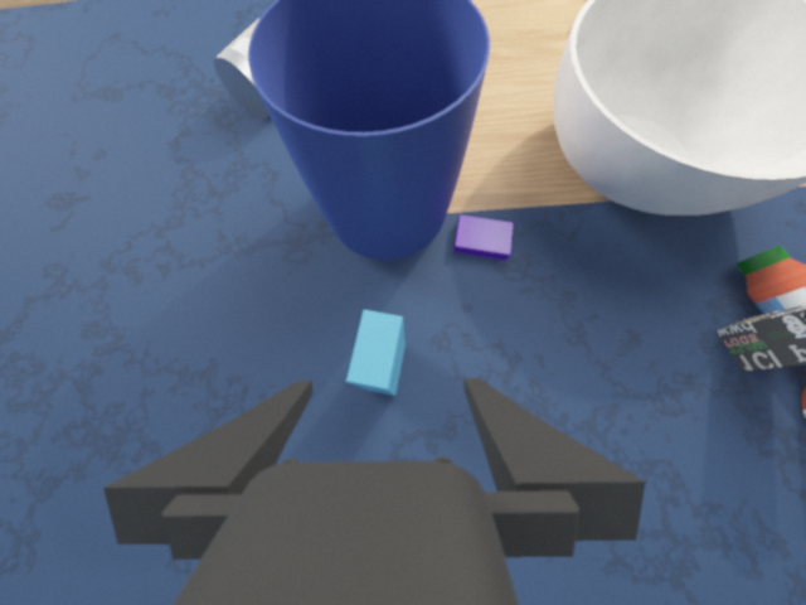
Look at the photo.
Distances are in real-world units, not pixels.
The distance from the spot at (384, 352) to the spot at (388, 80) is 23.5 cm.
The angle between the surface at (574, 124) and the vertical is 7 degrees.
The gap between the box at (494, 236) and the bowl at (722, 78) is 7.2 cm.
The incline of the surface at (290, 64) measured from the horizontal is 89 degrees.
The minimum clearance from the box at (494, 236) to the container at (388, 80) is 1.2 cm.
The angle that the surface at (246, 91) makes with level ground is 90 degrees.
